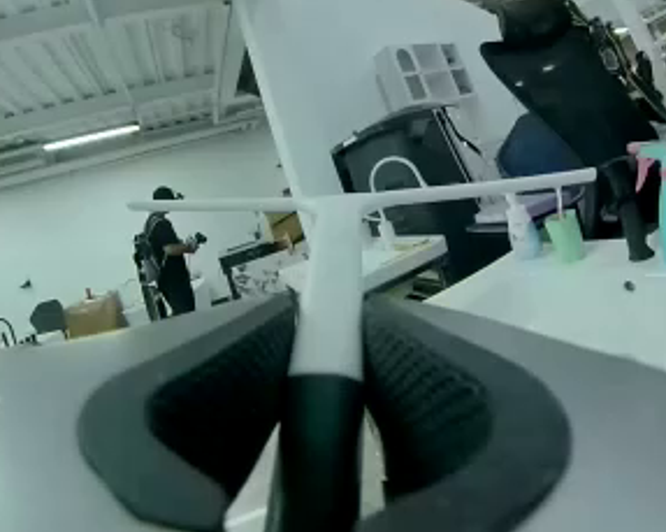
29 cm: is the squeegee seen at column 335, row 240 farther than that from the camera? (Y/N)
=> N
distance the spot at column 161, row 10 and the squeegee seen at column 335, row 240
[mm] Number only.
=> 2721
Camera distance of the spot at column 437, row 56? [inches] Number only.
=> 114
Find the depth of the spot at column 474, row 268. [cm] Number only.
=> 168
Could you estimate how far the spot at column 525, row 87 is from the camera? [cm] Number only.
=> 71
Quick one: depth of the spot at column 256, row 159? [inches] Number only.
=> 182
